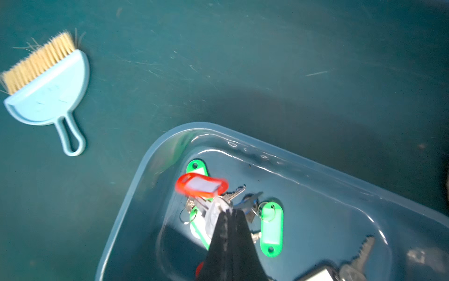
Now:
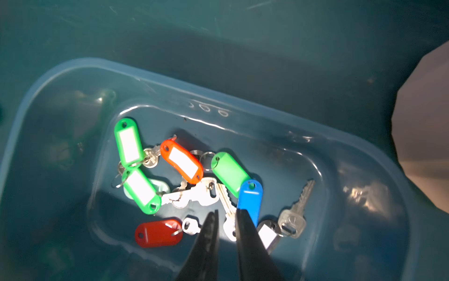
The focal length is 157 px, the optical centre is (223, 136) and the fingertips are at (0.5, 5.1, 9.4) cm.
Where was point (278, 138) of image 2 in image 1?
[336, 193]
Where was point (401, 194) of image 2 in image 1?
out of view
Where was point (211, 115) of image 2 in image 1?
[276, 165]
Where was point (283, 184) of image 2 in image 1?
[343, 237]
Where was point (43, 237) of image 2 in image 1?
[127, 271]
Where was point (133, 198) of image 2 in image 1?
[200, 237]
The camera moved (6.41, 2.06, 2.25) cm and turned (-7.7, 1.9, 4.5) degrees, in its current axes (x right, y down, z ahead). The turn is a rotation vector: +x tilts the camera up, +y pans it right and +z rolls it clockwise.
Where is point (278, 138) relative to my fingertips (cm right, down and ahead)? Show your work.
In image 1: (336, 193)
Lens distortion: small
Corrected for the turn = (336, 193) rotated by (7.7, -1.9, -4.5) degrees = (328, 161)
Parallax in x = 328 − 278 = 50 px
Pixels from centre = 328 − 223 = 105 px
Depth = (focal length × move right − pixels from centre × move ahead) ÷ parallax = (157 × 6.41 − 105 × 2.25) ÷ 50 = (1006.37 − 236.25) ÷ 50 = 770.12 ÷ 50 = 15.4 cm
Right of the camera = (x − centre x) × depth ÷ focal length = (278 − 223) × 15.4 ÷ 157 = 5.4 cm
Down from the camera = (y − centre y) × depth ÷ focal length = (138 − 136) × 15.4 ÷ 157 = 0.2 cm
Offset = (right, down, depth) − fingertips = (5.4, 0.2, 15.4) − (0.5, 5.1, 9.4) = (4.9, -4.9, 6.0) cm
Would the fingertips close on that exact spot? no
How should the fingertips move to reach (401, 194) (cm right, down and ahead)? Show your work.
In image 1: out of view, so can't triangulate
Estimated depth ≈ 8.8 cm
Right of the camera ≈ 10.0 cm
Down from the camera ≈ 3.1 cm
Offset = (right, down, depth) − fingertips = (10.0, 3.1, 8.8) − (0.5, 5.1, 9.4) = (9.5, -2.0, -0.6) cm
Would the fingertips close on that exact spot? no
